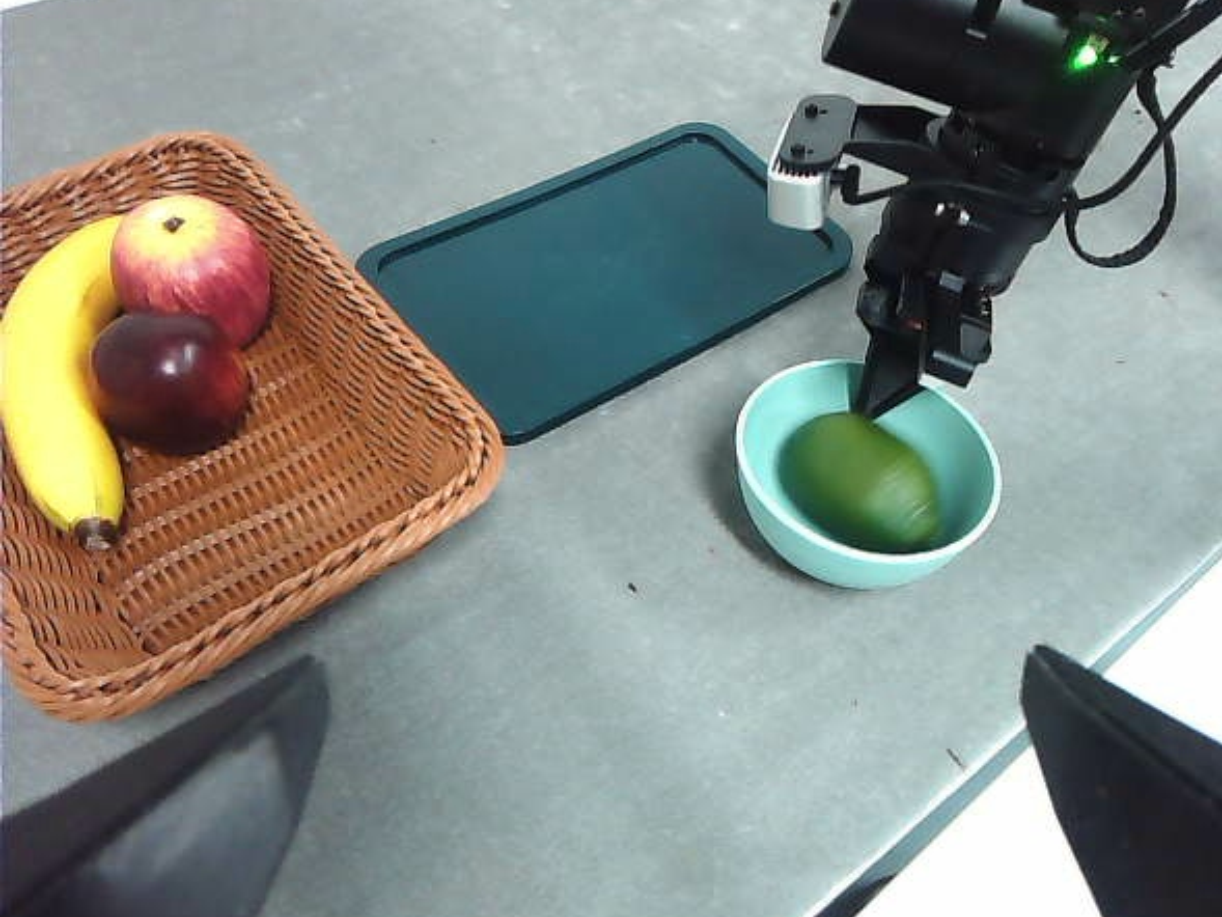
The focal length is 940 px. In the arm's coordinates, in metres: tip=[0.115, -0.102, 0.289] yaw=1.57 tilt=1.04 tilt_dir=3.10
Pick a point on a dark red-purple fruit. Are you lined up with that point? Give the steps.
Dark red-purple fruit: pixel (169, 374)
Spot straight below the gripper: below the picture
Offset right in the picture ~ -0.210 m
Offset up in the picture ~ 0.230 m
Picture right, in the arm's axes = (cos(yaw), sin(yaw)) = (cos(1.57), sin(1.57)) = (0.001, 1.000)
Picture up, in the arm's axes = (-sin(yaw), cos(yaw)) = (-1.000, 0.001)
Move = offset right * picture right + offset up * picture up = -0.210 * (0.001, 1.000) + 0.230 * (-1.000, 0.001) = (-0.230, -0.210) m
Target = tip + move = (0.115, -0.102) + (-0.230, -0.210) = (-0.115, -0.312) m
Length of the move = sqrt((-0.230)**2 + (-0.210)**2) = 0.311 m
Lined up (within 0.02 m)? 0.311 >= 0.02, so no
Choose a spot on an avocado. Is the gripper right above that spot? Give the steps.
Avocado: pixel (862, 482)
Spot straight below the gripper: below the picture
Offset right in the picture ~ 0.094 m
Offset up in the picture ~ 0.201 m
Picture right, in the arm's axes = (cos(yaw), sin(yaw)) = (cos(1.57), sin(1.57)) = (0.001, 1.000)
Picture up, in the arm's axes = (-sin(yaw), cos(yaw)) = (-1.000, 0.001)
Move = offset right * picture right + offset up * picture up = 0.094 * (0.001, 1.000) + 0.201 * (-1.000, 0.001) = (-0.201, 0.094) m
Target = tip + move = (0.115, -0.102) + (-0.201, 0.094) = (-0.086, -0.008) m
Length of the move = sqrt((-0.201)**2 + 0.094**2) = 0.222 m
Lined up (within 0.02 m)? 0.222 >= 0.02, so no
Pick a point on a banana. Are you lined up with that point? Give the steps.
Banana: pixel (46, 411)
Spot straight below the gripper: below the picture
Offset right in the picture ~ -0.262 m
Offset up in the picture ~ 0.217 m
Picture right, in the arm's axes = (cos(yaw), sin(yaw)) = (cos(1.57), sin(1.57)) = (0.001, 1.000)
Picture up, in the arm's axes = (-sin(yaw), cos(yaw)) = (-1.000, 0.001)
Move = offset right * picture right + offset up * picture up = -0.262 * (0.001, 1.000) + 0.217 * (-1.000, 0.001) = (-0.217, -0.262) m
Target = tip + move = (0.115, -0.102) + (-0.217, -0.262) = (-0.102, -0.364) m
Length of the move = sqrt((-0.217)**2 + (-0.262)**2) = 0.340 m
Lined up (within 0.02 m)? 0.340 >= 0.02, so no
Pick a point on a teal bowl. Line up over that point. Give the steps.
Teal bowl: pixel (959, 546)
Spot straight below the gripper: below the picture
Offset right in the picture ~ 0.130 m
Offset up in the picture ~ 0.165 m
Picture right, in the arm's axes = (cos(yaw), sin(yaw)) = (cos(1.57), sin(1.57)) = (0.001, 1.000)
Picture up, in the arm's axes = (-sin(yaw), cos(yaw)) = (-1.000, 0.001)
Move = offset right * picture right + offset up * picture up = 0.130 * (0.001, 1.000) + 0.165 * (-1.000, 0.001) = (-0.165, 0.130) m
Target = tip + move = (0.115, -0.102) + (-0.165, 0.130) = (-0.050, 0.028) m
Length of the move = sqrt((-0.165)**2 + 0.130**2) = 0.210 m
Lined up already (within 0.02 m)? 0.210 >= 0.02, so no
